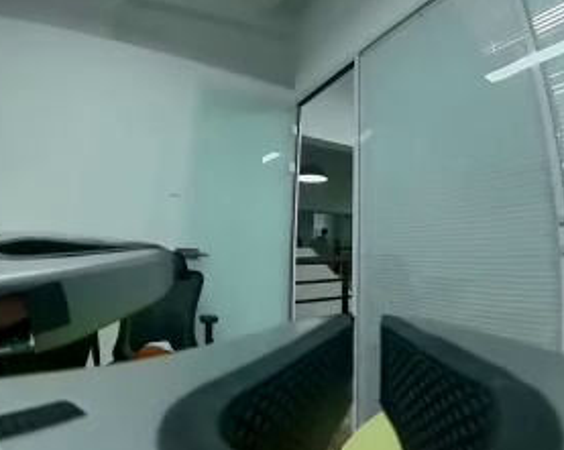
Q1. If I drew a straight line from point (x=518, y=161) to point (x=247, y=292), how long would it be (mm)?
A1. Just about 1691 millimeters.

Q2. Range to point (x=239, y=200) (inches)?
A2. Somewhere near 79.1 inches.

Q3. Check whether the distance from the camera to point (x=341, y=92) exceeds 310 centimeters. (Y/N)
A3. N

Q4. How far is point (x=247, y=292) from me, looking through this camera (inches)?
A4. Somewhere near 79.3 inches.

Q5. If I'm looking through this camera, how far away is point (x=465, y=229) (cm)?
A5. That's 92.9 centimeters.

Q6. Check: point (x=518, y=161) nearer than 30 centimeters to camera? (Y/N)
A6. N

